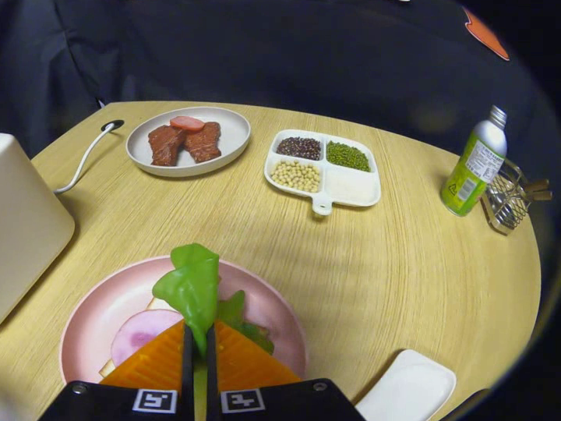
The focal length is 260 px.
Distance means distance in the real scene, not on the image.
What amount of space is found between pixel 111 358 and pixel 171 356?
0.107m

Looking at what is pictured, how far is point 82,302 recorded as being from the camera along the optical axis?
0.156 meters

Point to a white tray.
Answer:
[407, 393]

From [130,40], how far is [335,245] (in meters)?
0.913

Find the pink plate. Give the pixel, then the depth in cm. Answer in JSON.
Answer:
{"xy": [89, 323], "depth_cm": 15.5}

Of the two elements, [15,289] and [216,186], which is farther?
[216,186]

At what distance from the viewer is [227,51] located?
53.6 centimetres

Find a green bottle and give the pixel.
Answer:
[474, 163]

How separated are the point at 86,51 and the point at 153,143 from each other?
2.489 ft

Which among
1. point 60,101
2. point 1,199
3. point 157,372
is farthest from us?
point 60,101

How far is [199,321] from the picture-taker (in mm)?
122

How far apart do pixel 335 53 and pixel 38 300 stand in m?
0.723

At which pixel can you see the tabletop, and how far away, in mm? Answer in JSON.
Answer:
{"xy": [396, 264], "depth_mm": 264}

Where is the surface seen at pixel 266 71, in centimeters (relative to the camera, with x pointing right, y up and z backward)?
(-0.5, 39.8, -55.8)

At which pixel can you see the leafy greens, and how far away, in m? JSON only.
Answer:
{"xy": [192, 289], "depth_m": 0.137}

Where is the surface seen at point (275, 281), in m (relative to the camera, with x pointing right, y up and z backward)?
(-0.002, -0.077, -0.238)

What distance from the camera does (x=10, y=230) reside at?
0.137 metres

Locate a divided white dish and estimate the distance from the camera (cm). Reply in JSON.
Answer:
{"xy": [354, 186], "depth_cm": 32.8}

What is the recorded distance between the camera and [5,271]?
13.2 centimetres

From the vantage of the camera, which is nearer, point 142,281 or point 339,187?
point 142,281

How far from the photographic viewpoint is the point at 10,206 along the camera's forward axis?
0.439 feet

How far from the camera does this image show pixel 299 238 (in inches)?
10.98

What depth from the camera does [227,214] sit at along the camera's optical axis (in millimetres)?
297
